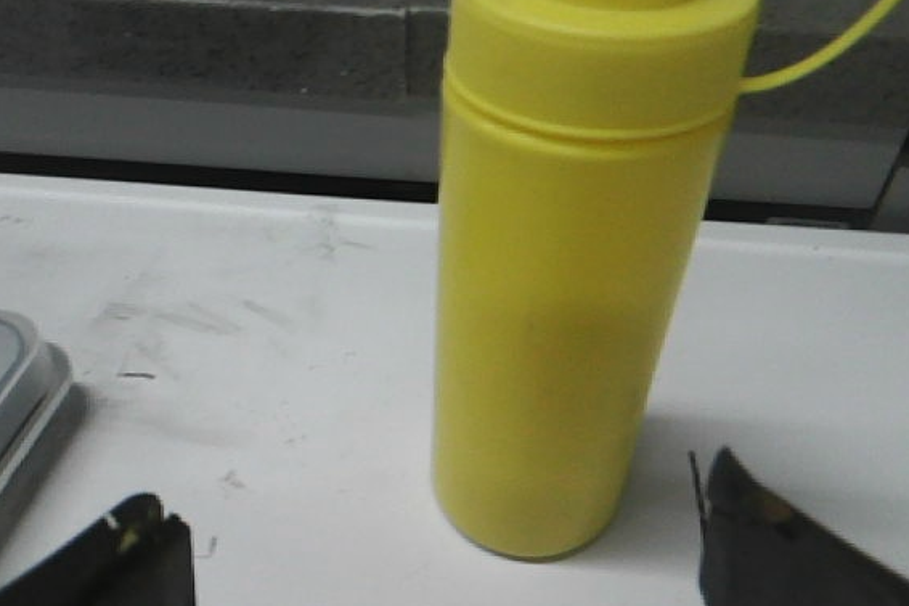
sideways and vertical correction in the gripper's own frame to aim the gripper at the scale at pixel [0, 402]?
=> left 0.134 m, down 0.037 m
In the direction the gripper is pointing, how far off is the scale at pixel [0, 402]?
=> 0.122 m
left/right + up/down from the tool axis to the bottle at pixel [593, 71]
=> right 0.025 m, up 0.064 m
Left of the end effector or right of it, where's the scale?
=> left
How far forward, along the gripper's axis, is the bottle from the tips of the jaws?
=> 0.045 m
